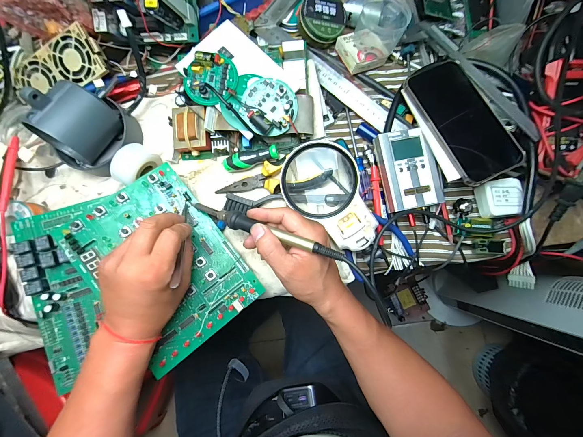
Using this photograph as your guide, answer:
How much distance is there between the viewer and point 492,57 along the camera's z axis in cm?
35.3

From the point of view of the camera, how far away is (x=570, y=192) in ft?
1.028

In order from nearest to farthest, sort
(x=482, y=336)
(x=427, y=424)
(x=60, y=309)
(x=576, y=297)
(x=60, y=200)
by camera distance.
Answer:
(x=427, y=424), (x=60, y=309), (x=60, y=200), (x=576, y=297), (x=482, y=336)

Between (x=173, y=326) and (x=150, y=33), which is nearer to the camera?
(x=173, y=326)

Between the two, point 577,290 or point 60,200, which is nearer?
point 60,200

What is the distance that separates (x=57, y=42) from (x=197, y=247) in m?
0.332

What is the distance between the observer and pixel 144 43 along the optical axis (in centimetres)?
39.4

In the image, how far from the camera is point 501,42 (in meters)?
0.334

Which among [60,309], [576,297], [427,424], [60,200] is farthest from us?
[576,297]

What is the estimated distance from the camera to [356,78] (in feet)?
1.338

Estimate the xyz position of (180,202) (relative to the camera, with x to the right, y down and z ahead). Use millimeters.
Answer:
(-147, -22, 362)

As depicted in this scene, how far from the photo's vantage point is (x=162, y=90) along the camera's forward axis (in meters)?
0.434

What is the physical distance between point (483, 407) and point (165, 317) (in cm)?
113.3

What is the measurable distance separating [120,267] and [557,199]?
1.591ft

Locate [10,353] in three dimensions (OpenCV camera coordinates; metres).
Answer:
(-0.426, 0.204, 0.415)

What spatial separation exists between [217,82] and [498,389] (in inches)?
39.79

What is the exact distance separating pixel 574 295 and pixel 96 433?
0.799 metres

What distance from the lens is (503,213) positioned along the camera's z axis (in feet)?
1.132

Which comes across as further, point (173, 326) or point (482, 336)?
point (482, 336)

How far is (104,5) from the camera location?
0.346 m

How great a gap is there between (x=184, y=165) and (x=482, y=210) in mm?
418

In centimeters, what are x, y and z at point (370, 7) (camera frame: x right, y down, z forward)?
(11.2, -29.9, 38.8)

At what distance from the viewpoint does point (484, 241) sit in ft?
1.192
